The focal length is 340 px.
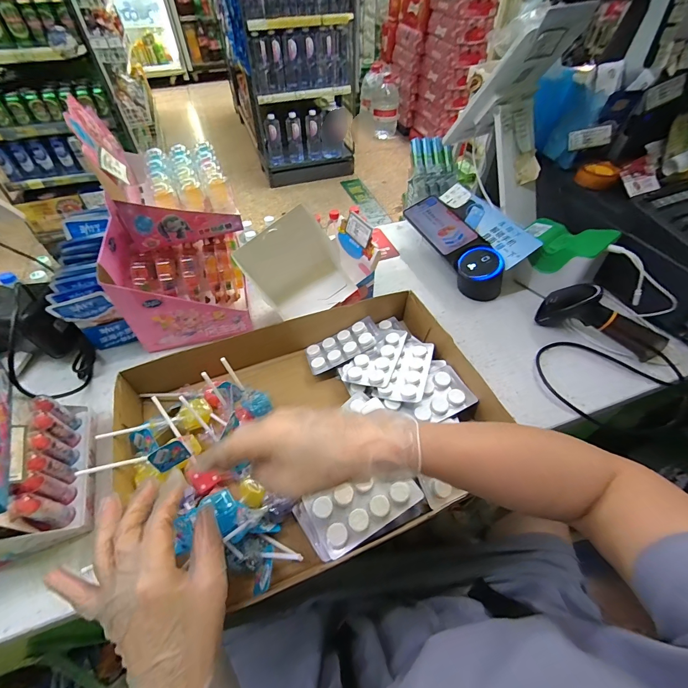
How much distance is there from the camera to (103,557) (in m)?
0.262

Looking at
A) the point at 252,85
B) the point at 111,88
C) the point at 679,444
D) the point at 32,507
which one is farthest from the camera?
the point at 252,85

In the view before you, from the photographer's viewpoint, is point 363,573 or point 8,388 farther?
point 363,573

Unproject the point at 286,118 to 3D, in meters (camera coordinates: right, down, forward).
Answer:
(-0.356, -1.398, 2.135)

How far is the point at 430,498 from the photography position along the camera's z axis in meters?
0.369

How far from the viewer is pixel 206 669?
234mm

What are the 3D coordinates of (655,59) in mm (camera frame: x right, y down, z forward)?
(422, -386, 466)

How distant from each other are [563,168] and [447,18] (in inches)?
85.28

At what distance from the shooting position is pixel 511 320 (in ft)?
1.851

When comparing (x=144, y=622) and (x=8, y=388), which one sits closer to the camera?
(x=144, y=622)

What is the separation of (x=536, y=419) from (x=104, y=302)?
59.6 centimetres

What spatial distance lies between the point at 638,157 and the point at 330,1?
1969 millimetres

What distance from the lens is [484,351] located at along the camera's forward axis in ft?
1.741

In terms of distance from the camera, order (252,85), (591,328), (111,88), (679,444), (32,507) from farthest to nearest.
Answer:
1. (252,85)
2. (111,88)
3. (679,444)
4. (591,328)
5. (32,507)

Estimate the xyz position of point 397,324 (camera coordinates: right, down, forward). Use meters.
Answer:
(0.083, -0.031, 0.534)

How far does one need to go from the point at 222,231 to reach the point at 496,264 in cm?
43.1

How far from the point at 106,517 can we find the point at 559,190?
799 mm

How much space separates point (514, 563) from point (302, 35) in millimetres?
2460

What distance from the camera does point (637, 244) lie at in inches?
21.39

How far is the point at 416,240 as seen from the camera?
70.6 centimetres

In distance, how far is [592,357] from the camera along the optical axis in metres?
0.525

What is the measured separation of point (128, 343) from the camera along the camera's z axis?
20.83 inches
